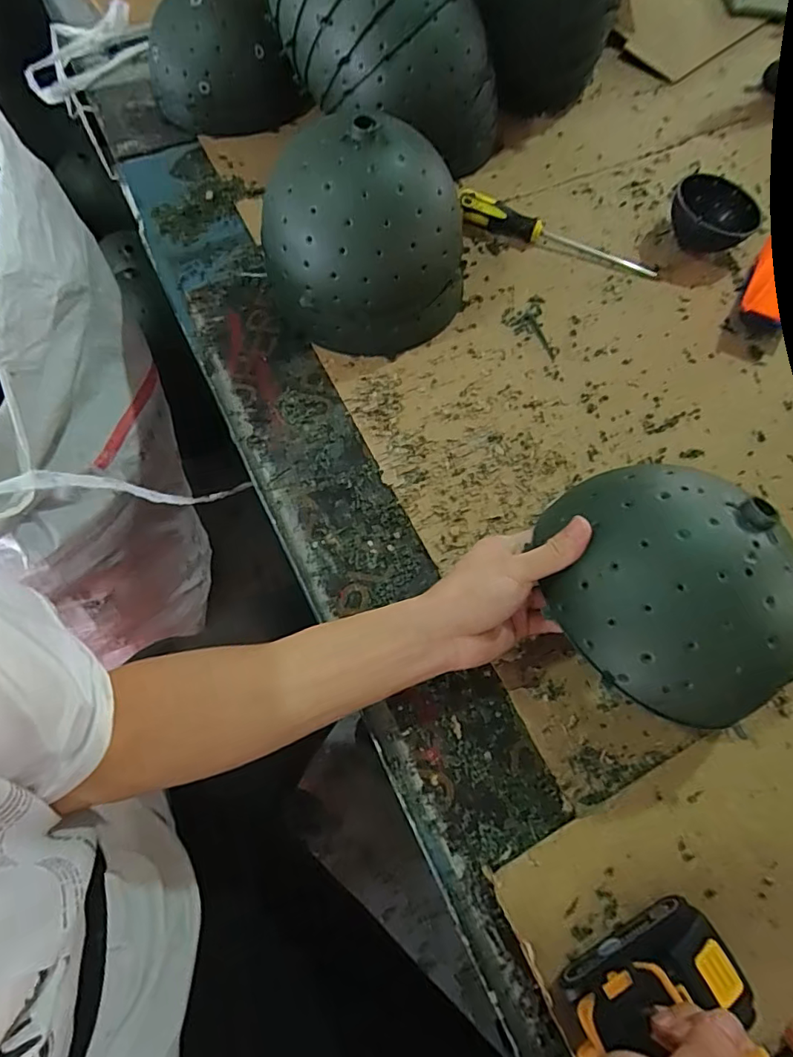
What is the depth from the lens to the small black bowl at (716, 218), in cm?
64.9
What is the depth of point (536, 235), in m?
0.628
